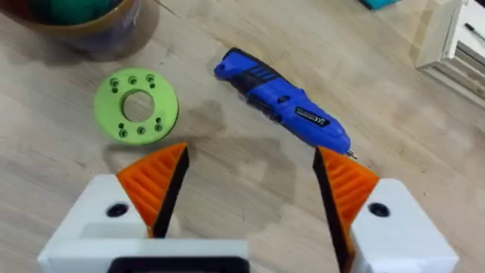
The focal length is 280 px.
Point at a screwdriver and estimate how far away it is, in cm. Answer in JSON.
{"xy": [284, 102], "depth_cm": 33.6}
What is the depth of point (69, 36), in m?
0.233
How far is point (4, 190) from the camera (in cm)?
28.9
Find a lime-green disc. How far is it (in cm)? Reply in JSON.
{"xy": [137, 107], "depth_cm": 32.1}
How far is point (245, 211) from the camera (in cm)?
35.9
